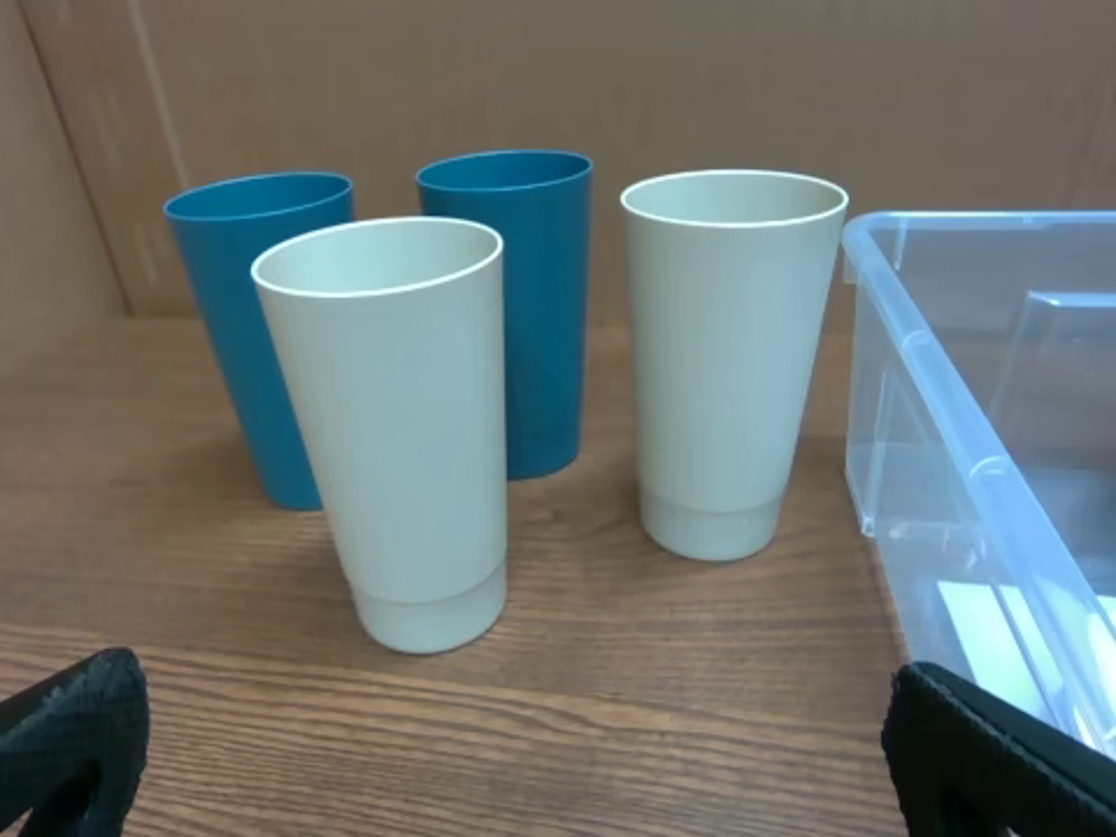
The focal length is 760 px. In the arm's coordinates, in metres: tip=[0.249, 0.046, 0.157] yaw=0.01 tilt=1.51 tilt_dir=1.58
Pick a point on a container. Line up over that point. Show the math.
Container: pixel (1010, 352)
Spot straight below the gripper: below the image
Error right in the image ≈ 0.250 m
Error up in the image ≈ 0.291 m
Image right, in the arm's axes = (cos(yaw), sin(yaw)) = (cos(0.01), sin(0.01)) = (1.000, 0.010)
Image up, in the arm's axes = (-sin(yaw), cos(yaw)) = (-0.010, 1.000)
Move = error right · image right + error up · image up = 0.250 · (1.000, 0.010) + 0.291 · (-0.010, 1.000) = (0.247, 0.293) m
Target = tip + move = (0.249, 0.046) + (0.247, 0.293) = (0.496, 0.339) m
Length of the move = √(0.247² + 0.293²) = 0.383 m
Lined up before the move (within 0.02 m)? 0.383 ≥ 0.02, so no
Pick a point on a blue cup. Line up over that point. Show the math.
Blue cup: pixel (524, 212)
Spot straight below the gripper: below the image
Error right in the image ≈ 0.001 m
Error up in the image ≈ 0.286 m
Image right, in the arm's axes = (cos(yaw), sin(yaw)) = (cos(0.01), sin(0.01)) = (1.000, 0.010)
Image up, in the arm's axes = (-sin(yaw), cos(yaw)) = (-0.010, 1.000)
Move = error right · image right + error up · image up = 0.001 · (1.000, 0.010) + 0.286 · (-0.010, 1.000) = (-0.002, 0.286) m
Target = tip + move = (0.249, 0.046) + (-0.002, 0.286) = (0.247, 0.332) m
Length of the move = √((-0.002)² + 0.286²) = 0.286 m
Lined up before the move (within 0.02 m)? 0.286 ≥ 0.02, so no
